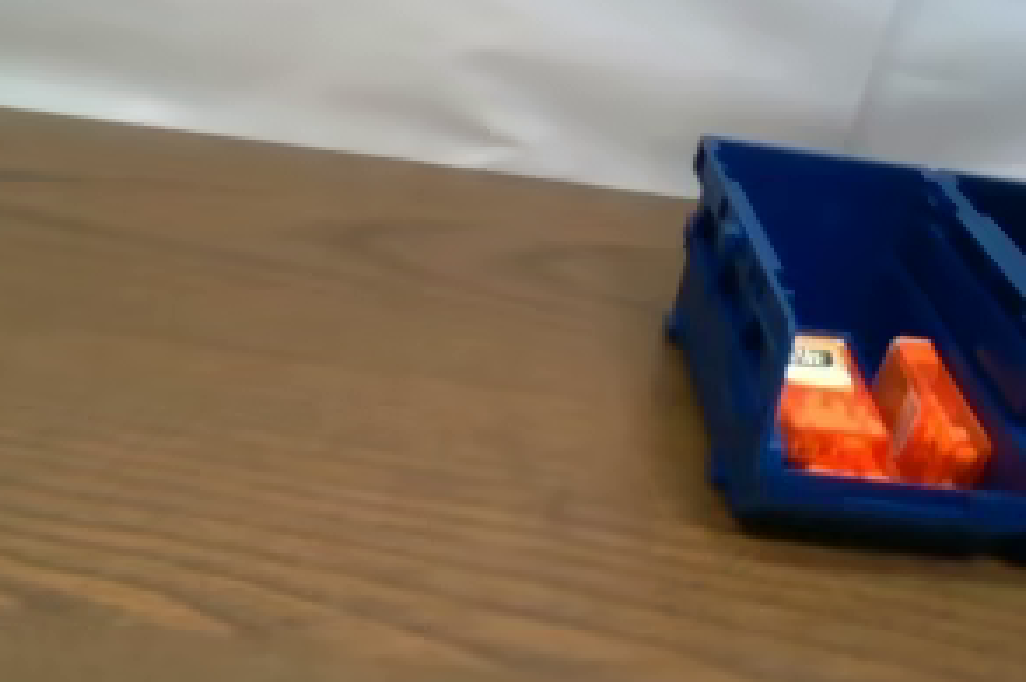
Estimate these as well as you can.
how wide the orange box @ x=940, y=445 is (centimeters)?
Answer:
2.7 cm.
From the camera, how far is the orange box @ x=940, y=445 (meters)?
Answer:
0.369 m.
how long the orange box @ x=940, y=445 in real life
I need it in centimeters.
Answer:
5.2 cm.
